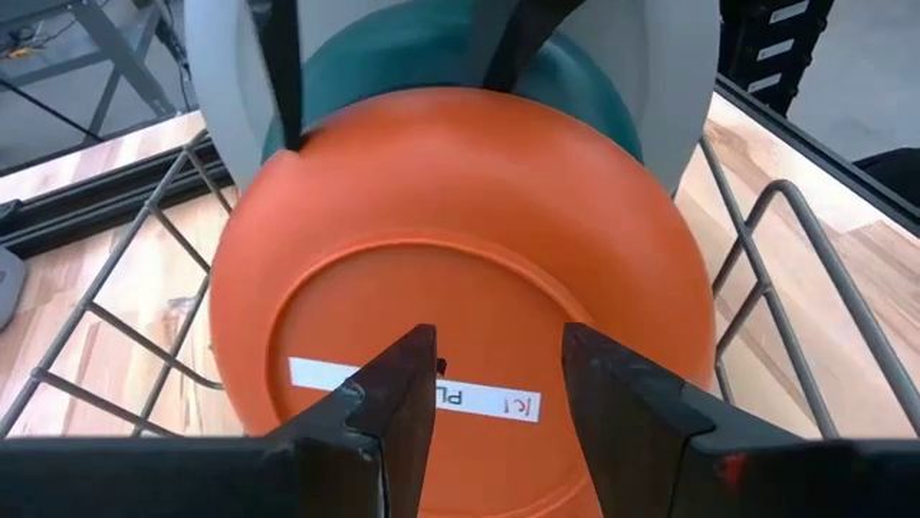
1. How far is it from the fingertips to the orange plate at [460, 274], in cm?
3.5 cm.
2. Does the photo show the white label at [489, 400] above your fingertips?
No.
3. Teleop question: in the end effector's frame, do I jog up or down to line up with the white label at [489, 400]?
Down.
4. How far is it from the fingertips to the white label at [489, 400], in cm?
5.3 cm.
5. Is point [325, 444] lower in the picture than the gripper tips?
Yes.
